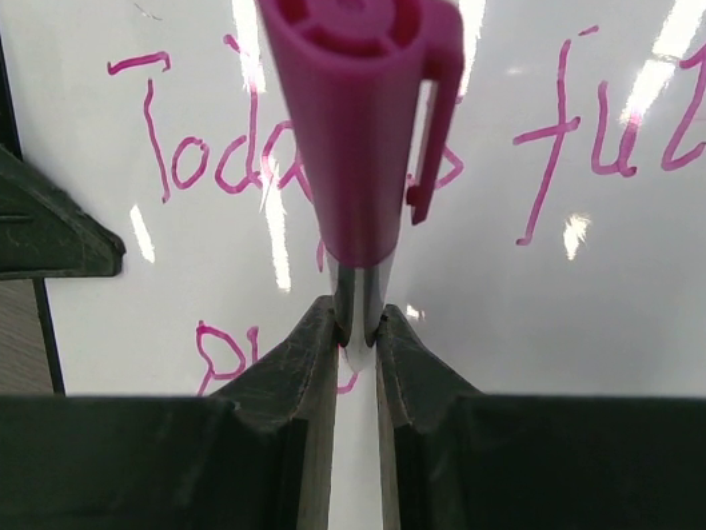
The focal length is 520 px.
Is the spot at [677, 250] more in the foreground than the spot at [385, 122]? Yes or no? no
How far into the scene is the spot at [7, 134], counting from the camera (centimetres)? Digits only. 21.3
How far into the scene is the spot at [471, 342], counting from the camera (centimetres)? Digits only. 17.8
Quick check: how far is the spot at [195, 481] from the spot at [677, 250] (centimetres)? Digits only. 15.8
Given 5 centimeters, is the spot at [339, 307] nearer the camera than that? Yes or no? no
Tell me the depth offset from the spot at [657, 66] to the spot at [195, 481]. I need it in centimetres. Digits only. -10.5
